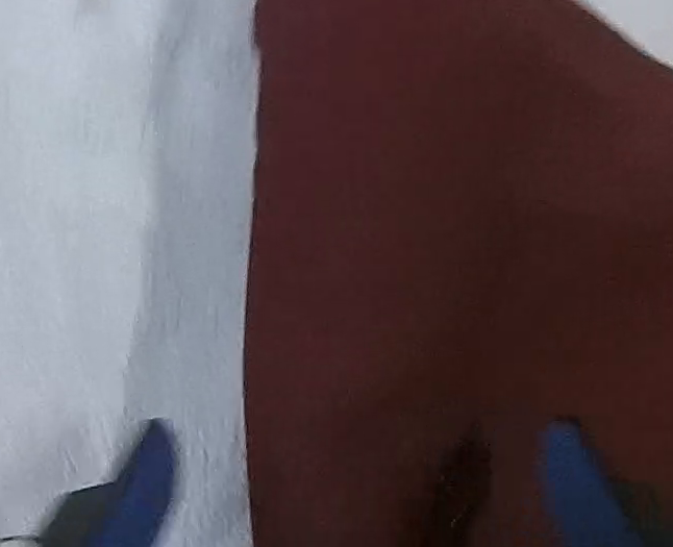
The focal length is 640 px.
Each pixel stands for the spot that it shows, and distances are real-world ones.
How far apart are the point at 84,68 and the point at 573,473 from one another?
0.617 ft

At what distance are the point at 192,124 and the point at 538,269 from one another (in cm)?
11.7

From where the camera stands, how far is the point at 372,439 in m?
0.136

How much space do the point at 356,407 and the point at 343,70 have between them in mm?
81

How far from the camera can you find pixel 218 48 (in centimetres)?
21.5

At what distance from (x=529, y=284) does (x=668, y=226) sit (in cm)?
5.6

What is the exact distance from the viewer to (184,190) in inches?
7.65

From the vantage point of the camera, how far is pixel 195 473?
0.172 meters

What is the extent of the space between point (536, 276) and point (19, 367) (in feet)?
0.476

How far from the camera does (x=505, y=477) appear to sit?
0.150 meters

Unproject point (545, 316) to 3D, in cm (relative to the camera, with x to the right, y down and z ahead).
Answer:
(5.5, 1.2, 16.4)

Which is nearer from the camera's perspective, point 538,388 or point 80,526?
point 80,526

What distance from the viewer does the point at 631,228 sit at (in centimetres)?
17.5

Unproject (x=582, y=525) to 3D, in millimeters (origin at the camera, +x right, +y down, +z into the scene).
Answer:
(39, 41, 92)

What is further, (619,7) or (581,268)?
(619,7)

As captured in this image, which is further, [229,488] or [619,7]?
[619,7]

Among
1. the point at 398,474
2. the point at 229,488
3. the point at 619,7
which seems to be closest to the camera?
the point at 398,474

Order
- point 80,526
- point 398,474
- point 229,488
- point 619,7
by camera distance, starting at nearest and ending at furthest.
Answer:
1. point 80,526
2. point 398,474
3. point 229,488
4. point 619,7

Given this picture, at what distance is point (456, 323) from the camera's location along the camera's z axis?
151 mm

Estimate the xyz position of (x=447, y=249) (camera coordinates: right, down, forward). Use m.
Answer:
(0.027, -0.006, 0.153)

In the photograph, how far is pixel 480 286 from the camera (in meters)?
0.156

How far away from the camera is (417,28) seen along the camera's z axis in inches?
6.31

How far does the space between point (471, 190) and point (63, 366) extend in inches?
4.78
